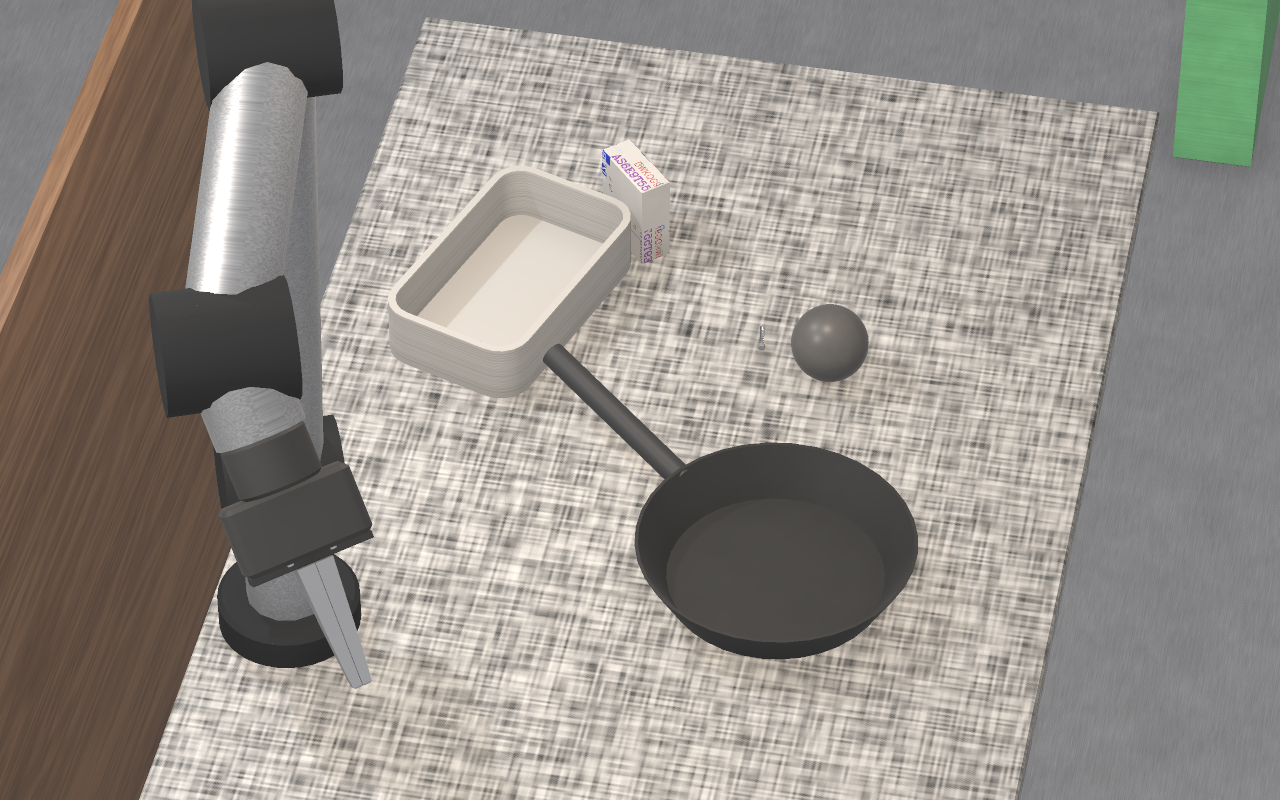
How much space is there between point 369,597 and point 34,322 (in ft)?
1.20

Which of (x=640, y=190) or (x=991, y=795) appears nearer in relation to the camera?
(x=991, y=795)

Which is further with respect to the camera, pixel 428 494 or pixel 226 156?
pixel 428 494

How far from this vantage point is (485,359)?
4766mm

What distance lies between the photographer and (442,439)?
15.603 feet

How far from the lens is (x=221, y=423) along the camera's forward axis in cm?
396.1

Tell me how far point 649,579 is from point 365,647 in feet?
0.80

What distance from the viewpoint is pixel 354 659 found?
4005 mm

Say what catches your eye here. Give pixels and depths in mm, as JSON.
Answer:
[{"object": "pan", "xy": [762, 536], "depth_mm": 4662}, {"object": "ball", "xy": [829, 343], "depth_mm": 4761}]

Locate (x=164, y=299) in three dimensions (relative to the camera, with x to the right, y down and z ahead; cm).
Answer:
(-34.5, -7.3, 395.3)

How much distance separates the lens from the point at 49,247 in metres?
4.61

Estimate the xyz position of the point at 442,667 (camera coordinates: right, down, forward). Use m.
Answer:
(-0.165, 0.224, 4.555)

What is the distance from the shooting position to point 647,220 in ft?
16.04

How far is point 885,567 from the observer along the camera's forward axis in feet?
15.20

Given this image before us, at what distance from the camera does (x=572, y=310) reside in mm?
4831

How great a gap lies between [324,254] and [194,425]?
0.85 meters

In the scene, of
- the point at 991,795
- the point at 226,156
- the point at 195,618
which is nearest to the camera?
the point at 226,156

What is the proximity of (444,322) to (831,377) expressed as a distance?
14.00 inches
